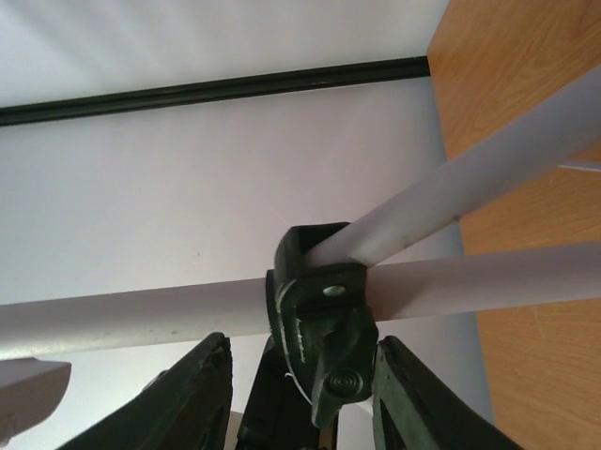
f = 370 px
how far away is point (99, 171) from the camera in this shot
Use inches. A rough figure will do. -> around 28 in
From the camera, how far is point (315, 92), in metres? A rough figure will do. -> around 0.74 m
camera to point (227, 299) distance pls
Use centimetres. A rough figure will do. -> around 12 cm
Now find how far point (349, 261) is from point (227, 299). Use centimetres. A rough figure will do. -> around 5 cm
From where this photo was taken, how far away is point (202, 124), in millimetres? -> around 731 mm
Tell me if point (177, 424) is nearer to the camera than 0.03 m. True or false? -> false
